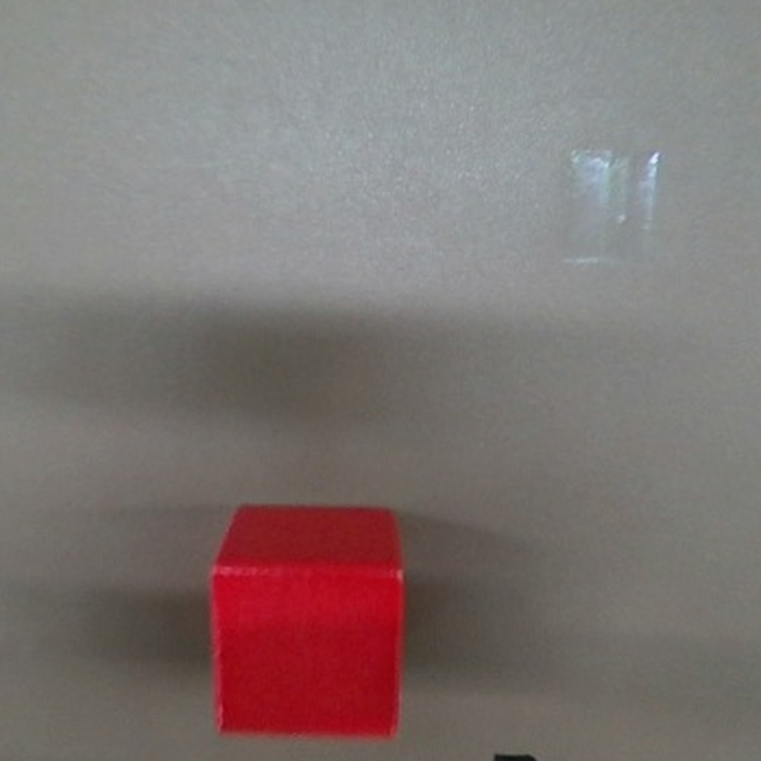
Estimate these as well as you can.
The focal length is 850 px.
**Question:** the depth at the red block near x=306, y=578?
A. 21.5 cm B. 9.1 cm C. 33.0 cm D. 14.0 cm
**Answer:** A.

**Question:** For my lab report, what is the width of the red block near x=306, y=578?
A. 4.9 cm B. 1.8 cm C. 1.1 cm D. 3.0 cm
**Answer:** A.

